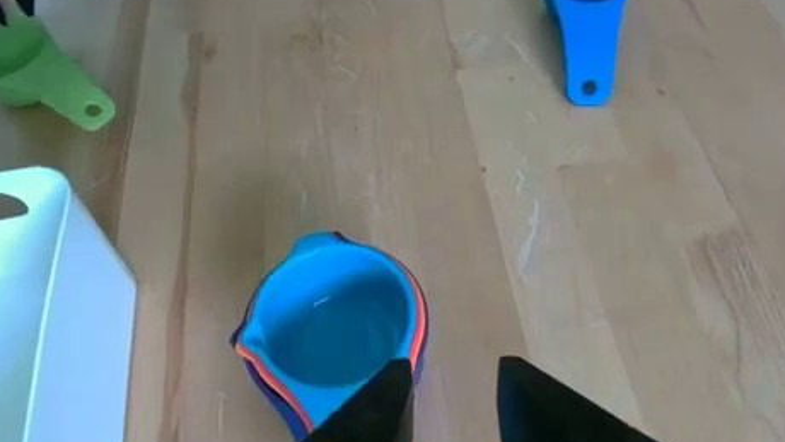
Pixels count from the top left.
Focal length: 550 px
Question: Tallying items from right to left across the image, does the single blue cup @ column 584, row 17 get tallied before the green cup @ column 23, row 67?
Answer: Yes

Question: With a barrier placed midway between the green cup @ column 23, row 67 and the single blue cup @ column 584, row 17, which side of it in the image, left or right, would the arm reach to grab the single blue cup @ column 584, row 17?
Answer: Right

